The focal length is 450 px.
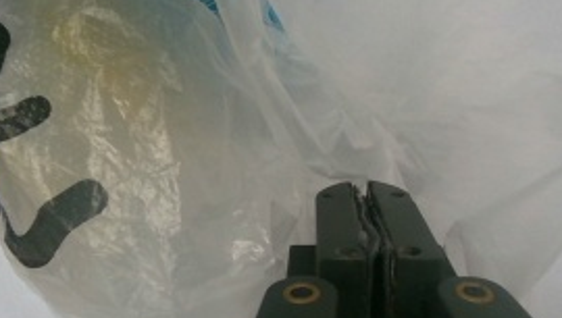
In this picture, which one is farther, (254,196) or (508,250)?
(254,196)

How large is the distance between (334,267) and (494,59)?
0.11 metres

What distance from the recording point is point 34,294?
0.428 feet

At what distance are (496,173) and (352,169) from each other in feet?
0.13

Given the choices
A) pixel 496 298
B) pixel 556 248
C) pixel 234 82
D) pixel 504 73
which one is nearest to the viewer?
pixel 496 298

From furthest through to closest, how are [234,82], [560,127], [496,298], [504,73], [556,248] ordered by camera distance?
[234,82]
[504,73]
[560,127]
[556,248]
[496,298]

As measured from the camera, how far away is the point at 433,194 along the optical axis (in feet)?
0.41

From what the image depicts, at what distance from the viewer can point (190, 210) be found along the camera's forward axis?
13.8cm

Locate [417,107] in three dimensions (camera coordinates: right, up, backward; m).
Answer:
(0.045, 0.017, -0.146)

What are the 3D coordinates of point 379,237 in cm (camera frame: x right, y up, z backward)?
(1.9, -1.5, -8.5)

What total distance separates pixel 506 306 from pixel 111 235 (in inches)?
4.23

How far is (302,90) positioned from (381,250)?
0.09m

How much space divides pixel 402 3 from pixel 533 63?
53 mm

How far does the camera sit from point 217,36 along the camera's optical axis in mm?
171

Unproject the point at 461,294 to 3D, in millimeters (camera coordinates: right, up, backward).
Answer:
(28, -21, -67)

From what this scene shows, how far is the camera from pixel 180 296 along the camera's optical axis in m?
0.12

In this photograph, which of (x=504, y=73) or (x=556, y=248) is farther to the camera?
(x=504, y=73)

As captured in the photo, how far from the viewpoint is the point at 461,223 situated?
11.6 cm

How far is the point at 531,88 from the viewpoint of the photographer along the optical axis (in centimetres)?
13.7

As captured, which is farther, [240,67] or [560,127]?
[240,67]

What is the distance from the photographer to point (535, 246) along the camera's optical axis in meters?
0.10

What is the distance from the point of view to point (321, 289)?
0.233 feet
